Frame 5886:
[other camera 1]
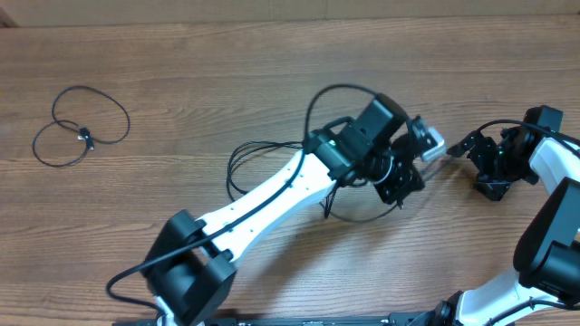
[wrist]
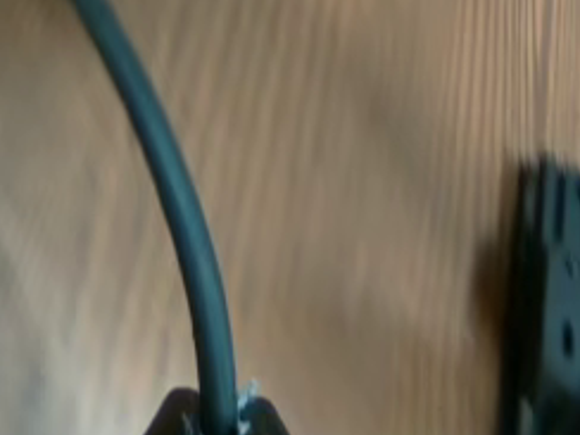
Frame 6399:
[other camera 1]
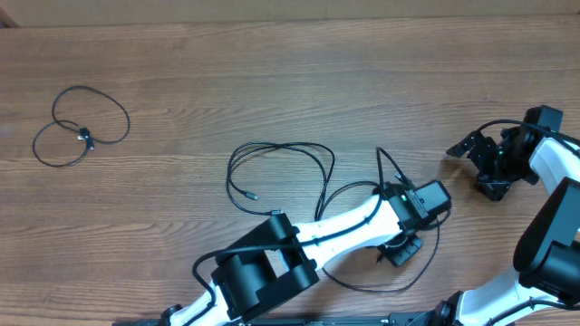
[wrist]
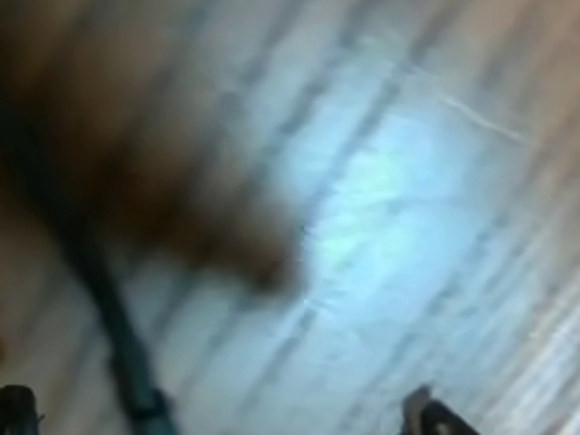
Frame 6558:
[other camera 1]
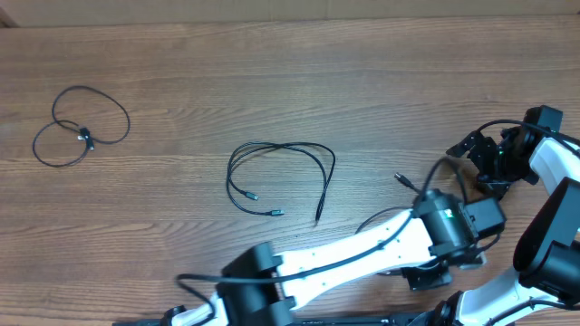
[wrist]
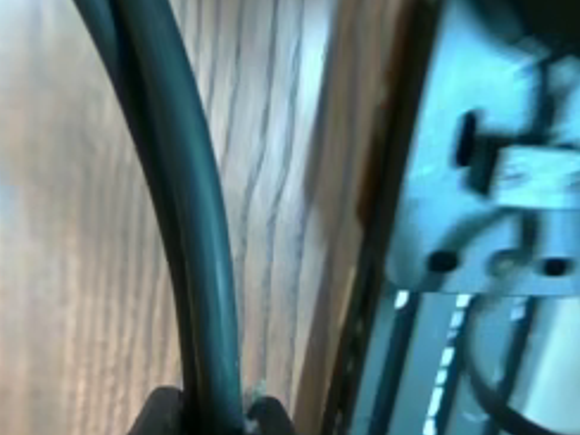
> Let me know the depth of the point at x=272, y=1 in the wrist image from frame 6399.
The camera is 3.7 inches from the point at x=272, y=1 in the wrist image from frame 6399.
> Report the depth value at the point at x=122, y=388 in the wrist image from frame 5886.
Close to 11.0 inches.
